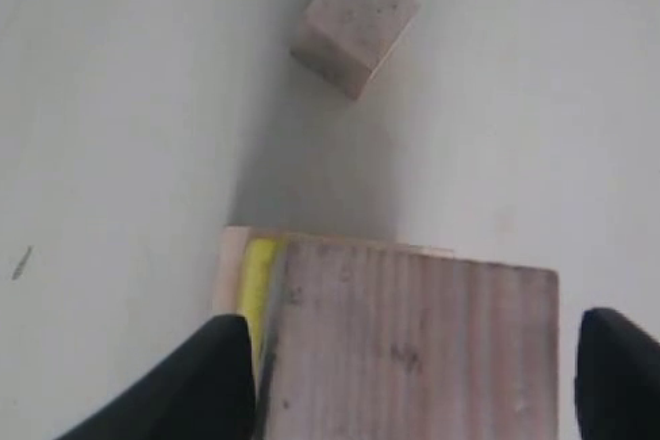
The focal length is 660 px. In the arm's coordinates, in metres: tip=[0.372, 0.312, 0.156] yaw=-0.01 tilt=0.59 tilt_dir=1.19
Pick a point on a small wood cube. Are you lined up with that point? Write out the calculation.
Small wood cube: at (353, 22)
Spot straight below the gripper: (303, 329)
Error right in the image ~ 0.012 m
Error up in the image ~ 0.131 m
Image right, in the arm's axes = (cos(yaw), sin(yaw)) = (cos(-0.01), sin(-0.01)) = (1.000, -0.010)
Image up, in the arm's axes = (-sin(yaw), cos(yaw)) = (0.010, 1.000)
Move = error right * image right + error up * image up = 0.012 * (1.000, -0.010) + 0.131 * (0.010, 1.000) = (0.013, 0.131) m
New position = tip + move = (0.372, 0.312) + (0.013, 0.131) = (0.385, 0.443) m
Distance to move = sqrt(0.013**2 + 0.131**2) = 0.132 m
Lined up (within 0.02 m)? 0.132 >= 0.02, so no
